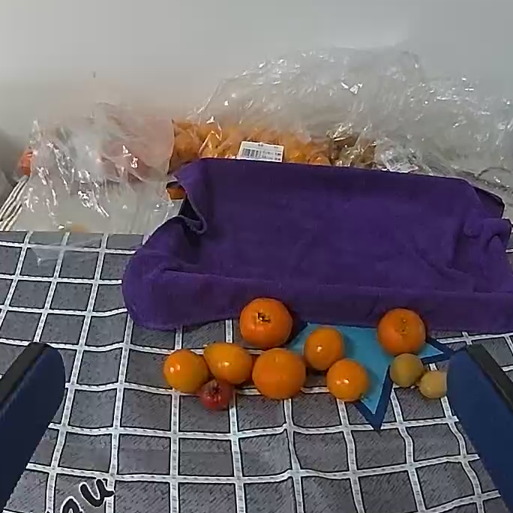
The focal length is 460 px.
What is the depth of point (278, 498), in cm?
25.8
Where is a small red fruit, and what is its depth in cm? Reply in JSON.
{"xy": [216, 394], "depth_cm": 31.3}
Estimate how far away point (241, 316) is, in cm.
36.3
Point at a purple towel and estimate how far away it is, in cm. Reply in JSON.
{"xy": [345, 244], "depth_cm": 47.1}
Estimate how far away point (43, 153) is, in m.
0.49
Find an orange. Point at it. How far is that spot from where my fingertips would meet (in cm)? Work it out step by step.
Where the fingertips would meet: pixel (256, 335), depth ≈ 13.1 cm
Orange: pixel (278, 373), depth ≈ 31.8 cm
Forward = object depth - fingertip depth = 31.8 - 13.1 = 18.7 cm
Right of the fingertips ≈ 1.6 cm
Down from the fingertips ≈ 7.9 cm
Distance = √(forward² + right² + down²) = √(18.7² + 1.6² + 7.9²) = 20.4 cm
